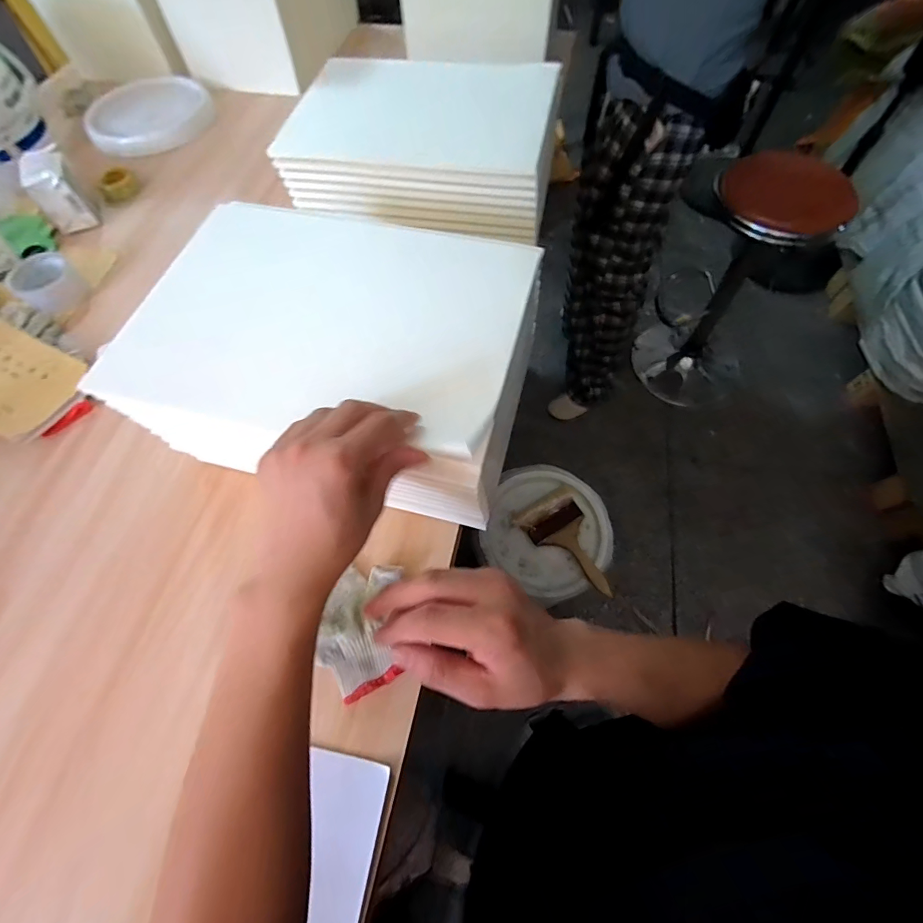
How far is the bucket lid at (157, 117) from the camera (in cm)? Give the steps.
Edge pixels: (86, 133), (212, 97)
True size ~ 27.3 cm
Size in the image = sqrt((212 - 86)**2 + (133 - 97)**2) = 131 px
Focal length ~ 420 px
Depth = focal length * true size / size in the image = 420 * 27.3 / 131 = 87.5 cm
